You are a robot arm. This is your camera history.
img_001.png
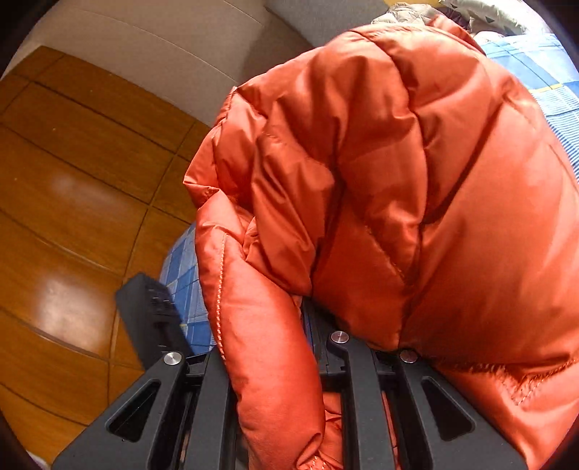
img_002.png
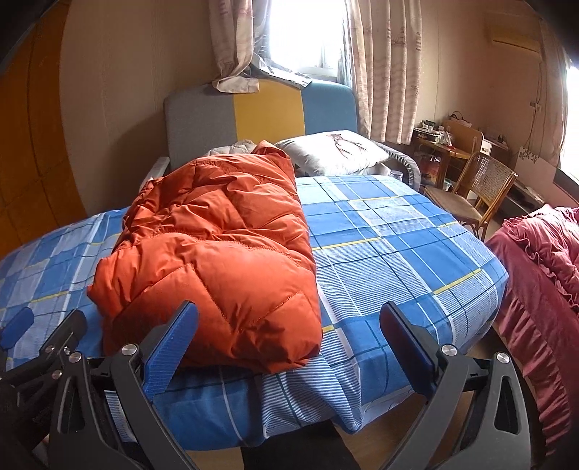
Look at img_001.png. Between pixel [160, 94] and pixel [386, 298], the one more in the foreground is pixel [386, 298].
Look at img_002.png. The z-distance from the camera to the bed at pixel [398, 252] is 0.40m.
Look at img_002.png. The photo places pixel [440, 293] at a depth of 0.31m.
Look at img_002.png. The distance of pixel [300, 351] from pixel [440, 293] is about 0.28m.
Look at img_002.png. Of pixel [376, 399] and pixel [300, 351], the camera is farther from pixel [376, 399].
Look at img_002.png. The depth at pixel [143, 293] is 0.13m.
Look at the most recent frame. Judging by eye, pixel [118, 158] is 1.15m from the camera.
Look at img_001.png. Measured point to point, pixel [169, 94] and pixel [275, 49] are 0.79m apart.
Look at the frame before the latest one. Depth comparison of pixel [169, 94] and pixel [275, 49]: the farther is pixel [169, 94].
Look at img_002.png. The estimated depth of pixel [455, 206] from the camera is 1.03m.
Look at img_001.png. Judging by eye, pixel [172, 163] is 1.17m from the camera.
